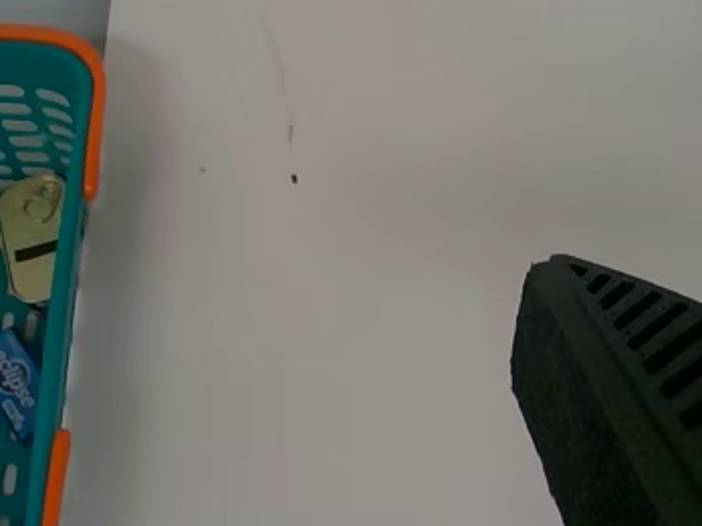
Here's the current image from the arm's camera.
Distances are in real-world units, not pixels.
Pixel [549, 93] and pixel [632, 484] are 489 mm apart.
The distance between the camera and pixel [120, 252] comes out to 461 mm.
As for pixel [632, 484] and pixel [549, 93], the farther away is pixel [549, 93].
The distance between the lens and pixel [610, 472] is 87 mm.
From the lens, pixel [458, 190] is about 501 mm away.
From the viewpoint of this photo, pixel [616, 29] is 568 mm away.
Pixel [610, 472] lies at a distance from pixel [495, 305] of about 390 mm.
